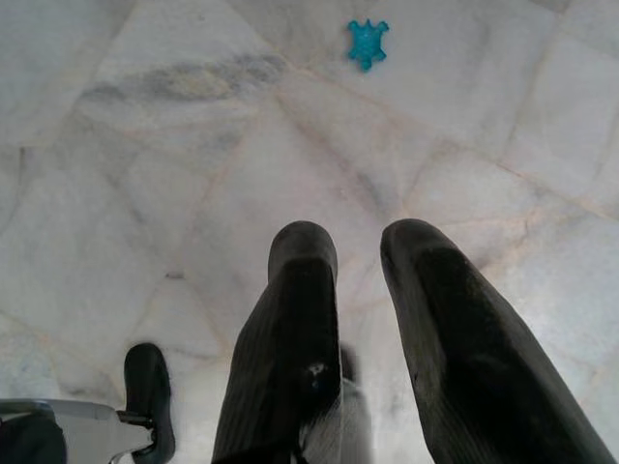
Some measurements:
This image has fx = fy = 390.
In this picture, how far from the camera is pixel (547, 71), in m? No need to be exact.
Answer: 0.66 meters.
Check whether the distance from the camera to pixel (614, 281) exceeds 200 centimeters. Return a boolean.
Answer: False
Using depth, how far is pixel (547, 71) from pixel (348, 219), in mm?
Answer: 431 millimeters.
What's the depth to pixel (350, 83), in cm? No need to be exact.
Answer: 68 centimeters.
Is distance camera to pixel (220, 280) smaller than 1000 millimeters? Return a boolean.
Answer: True
